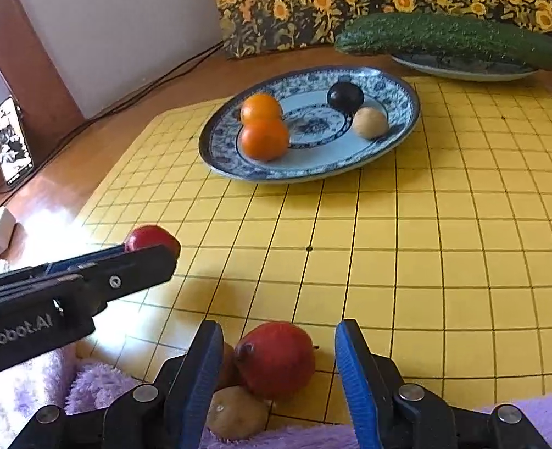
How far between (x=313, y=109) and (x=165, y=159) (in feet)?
0.474

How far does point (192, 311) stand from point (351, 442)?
11.0 centimetres

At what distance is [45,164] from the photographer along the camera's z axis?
0.460m

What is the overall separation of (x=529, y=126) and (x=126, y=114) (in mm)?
512

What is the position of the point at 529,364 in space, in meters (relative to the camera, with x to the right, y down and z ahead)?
(0.108, 0.058, 0.104)

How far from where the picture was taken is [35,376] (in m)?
0.145

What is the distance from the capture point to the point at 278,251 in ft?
0.616

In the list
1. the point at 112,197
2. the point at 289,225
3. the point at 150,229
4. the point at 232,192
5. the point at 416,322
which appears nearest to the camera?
the point at 416,322

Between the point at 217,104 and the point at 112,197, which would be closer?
the point at 112,197

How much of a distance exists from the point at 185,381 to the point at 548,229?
7.50 inches

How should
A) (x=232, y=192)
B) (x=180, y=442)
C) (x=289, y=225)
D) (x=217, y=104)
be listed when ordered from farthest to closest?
1. (x=217, y=104)
2. (x=232, y=192)
3. (x=289, y=225)
4. (x=180, y=442)

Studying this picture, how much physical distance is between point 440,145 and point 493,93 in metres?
0.108

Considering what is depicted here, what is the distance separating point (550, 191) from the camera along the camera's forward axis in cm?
15.8

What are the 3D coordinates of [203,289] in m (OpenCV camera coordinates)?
(-0.041, 0.036, 0.184)

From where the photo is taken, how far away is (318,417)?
0.120 meters

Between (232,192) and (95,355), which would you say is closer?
(95,355)

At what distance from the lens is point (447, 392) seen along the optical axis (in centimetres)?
11.1

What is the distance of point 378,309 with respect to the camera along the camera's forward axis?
0.482 feet

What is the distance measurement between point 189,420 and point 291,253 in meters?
0.122

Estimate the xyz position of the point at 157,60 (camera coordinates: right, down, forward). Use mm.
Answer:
(-214, -300, 535)

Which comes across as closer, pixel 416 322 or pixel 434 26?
pixel 416 322

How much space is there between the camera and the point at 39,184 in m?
0.407

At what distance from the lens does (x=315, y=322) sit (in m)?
0.151
